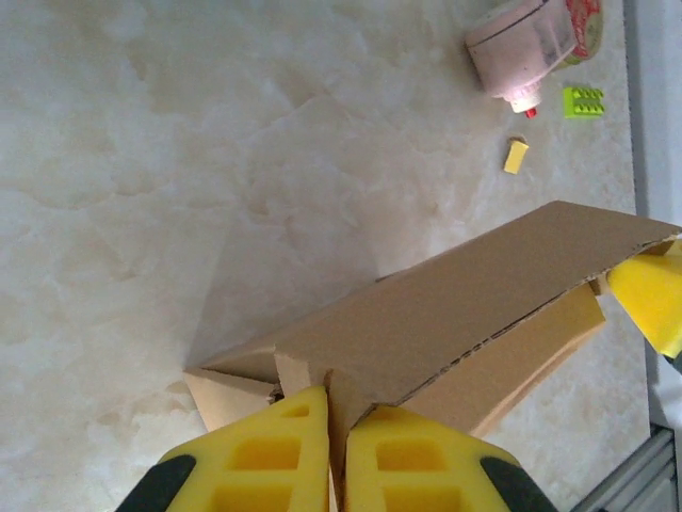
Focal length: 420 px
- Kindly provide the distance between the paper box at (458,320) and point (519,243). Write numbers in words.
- Fifty-eight millimetres
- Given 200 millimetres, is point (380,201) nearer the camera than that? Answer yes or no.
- No
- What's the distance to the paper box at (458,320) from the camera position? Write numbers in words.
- One hundred seven millimetres
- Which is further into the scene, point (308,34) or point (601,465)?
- Point (601,465)
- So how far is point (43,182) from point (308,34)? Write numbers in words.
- One hundred eighty-seven millimetres
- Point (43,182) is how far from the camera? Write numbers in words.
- Two hundred three millimetres
